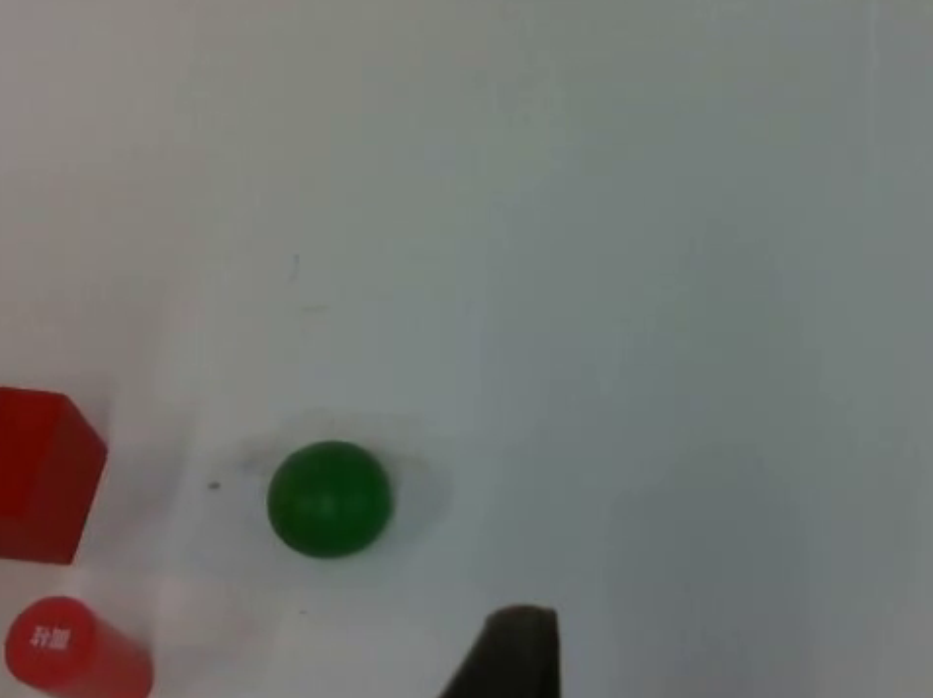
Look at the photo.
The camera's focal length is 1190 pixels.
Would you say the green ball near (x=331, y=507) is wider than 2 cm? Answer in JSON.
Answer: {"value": true}
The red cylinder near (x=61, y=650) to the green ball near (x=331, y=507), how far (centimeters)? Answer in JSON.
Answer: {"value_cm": 10}
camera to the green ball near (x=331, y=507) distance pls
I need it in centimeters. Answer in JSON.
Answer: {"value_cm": 43}
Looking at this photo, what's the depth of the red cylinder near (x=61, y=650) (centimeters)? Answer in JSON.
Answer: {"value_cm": 38}
